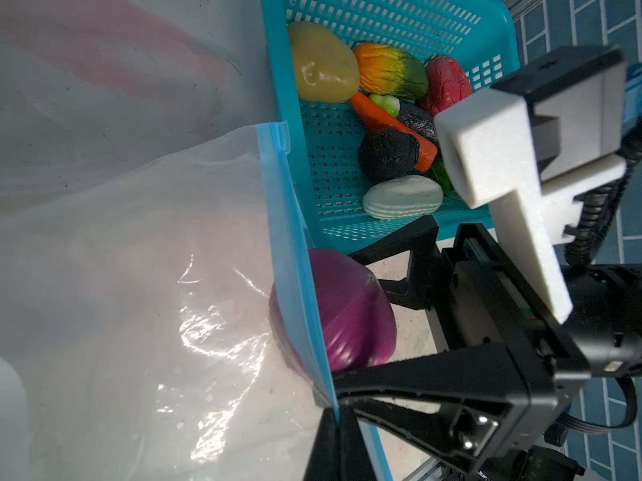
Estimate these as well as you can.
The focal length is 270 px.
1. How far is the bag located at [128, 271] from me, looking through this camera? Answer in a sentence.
The bag located at [128, 271] has a depth from the camera of 9.4 inches.
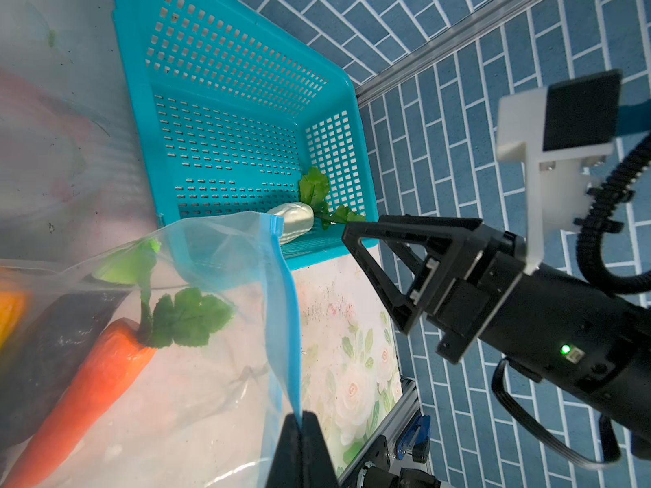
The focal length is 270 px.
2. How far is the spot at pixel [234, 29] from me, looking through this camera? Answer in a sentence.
The spot at pixel [234, 29] has a depth from the camera of 11.5 inches.
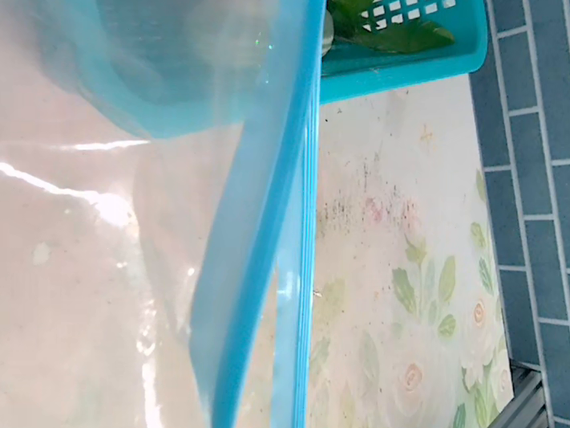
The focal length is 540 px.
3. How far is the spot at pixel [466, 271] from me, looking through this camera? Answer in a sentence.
The spot at pixel [466, 271] has a depth from the camera of 25.1 inches.
